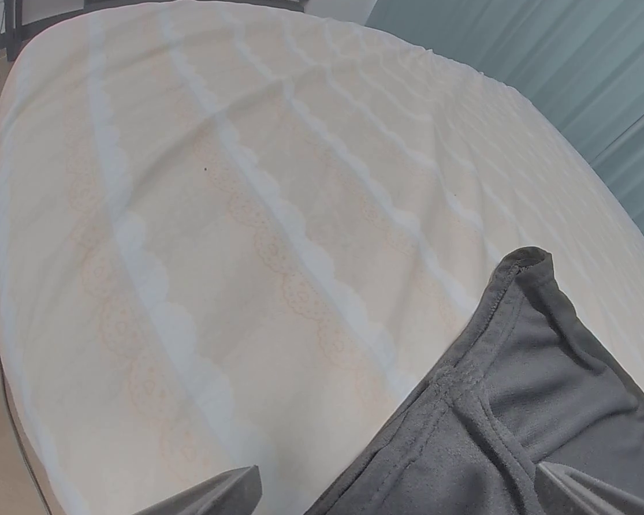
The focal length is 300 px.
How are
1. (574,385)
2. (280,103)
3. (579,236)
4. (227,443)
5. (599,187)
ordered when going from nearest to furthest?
(227,443) < (574,385) < (280,103) < (579,236) < (599,187)

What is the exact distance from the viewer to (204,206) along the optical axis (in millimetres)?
162

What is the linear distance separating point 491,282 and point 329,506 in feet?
0.593

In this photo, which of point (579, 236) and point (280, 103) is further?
point (579, 236)

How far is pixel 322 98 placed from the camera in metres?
0.284

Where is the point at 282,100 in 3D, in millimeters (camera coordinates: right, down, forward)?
(-38, -135, 255)

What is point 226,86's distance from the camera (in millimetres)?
245

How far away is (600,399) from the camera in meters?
0.150

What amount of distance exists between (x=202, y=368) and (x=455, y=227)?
19.9 cm

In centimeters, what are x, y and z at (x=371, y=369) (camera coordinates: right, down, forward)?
(2.2, 5.2, 13.2)

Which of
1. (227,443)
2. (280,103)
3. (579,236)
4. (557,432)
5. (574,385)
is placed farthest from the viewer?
(579,236)

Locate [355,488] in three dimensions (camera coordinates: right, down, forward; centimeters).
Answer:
(0.9, 8.6, 9.1)

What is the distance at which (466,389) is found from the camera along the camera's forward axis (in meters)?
0.131

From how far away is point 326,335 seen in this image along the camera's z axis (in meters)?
0.137

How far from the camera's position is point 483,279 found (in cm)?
19.7

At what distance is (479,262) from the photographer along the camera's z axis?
20.7cm

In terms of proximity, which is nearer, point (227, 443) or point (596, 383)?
point (227, 443)

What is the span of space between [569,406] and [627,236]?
30.30 inches

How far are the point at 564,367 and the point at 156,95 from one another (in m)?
0.365

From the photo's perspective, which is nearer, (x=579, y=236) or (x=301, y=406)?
(x=301, y=406)

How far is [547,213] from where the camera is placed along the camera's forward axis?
0.330 meters

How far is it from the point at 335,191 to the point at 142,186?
0.113m

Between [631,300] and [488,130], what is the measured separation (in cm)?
36.7
